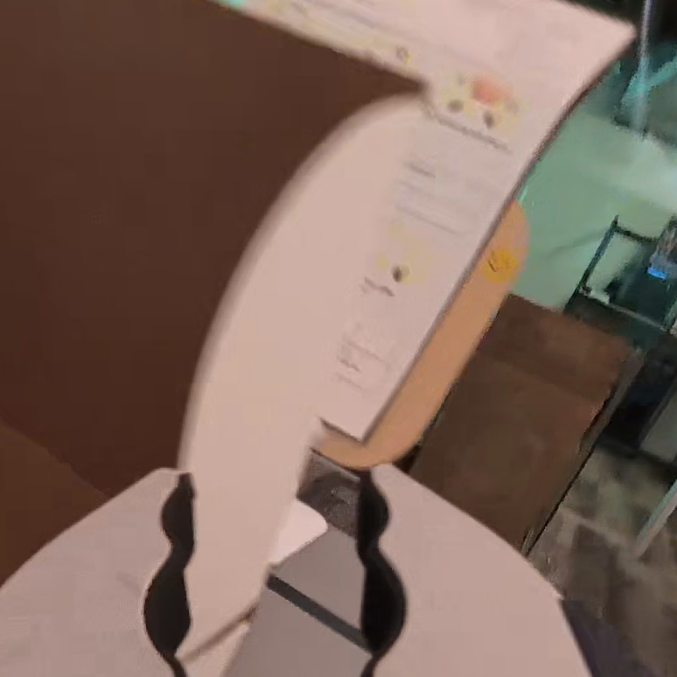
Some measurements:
Give the depth of the lid at [7, 187] relative to the camera. -> About 0.339 m.
Which object lies further away from the lens, pixel [216, 536] or pixel [278, 219]? -> Pixel [216, 536] is deeper.
Can you tell how far pixel [203, 309] is from the camera? -> 0.302 m.
